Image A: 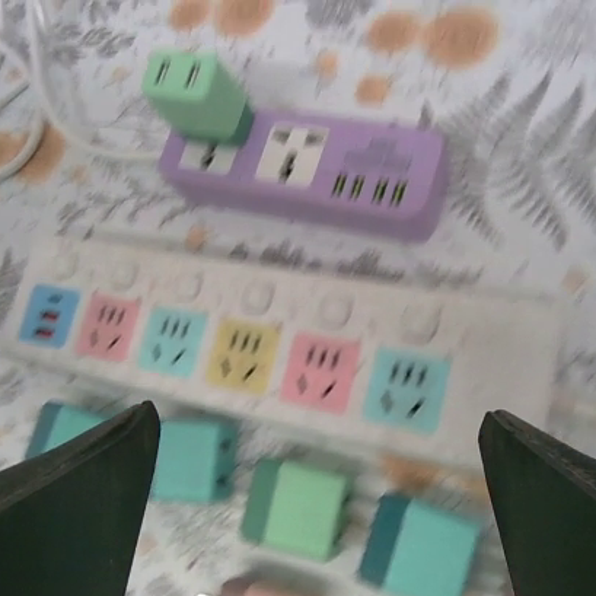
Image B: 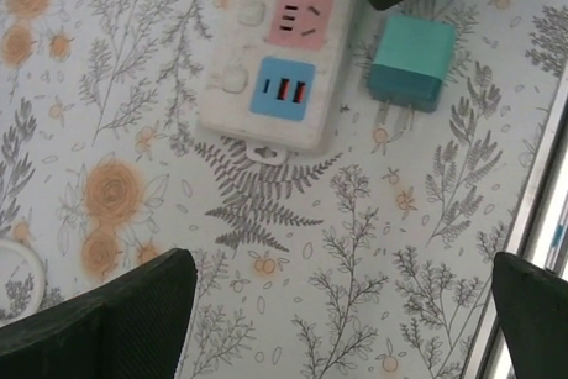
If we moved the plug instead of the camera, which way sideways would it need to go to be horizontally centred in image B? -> left
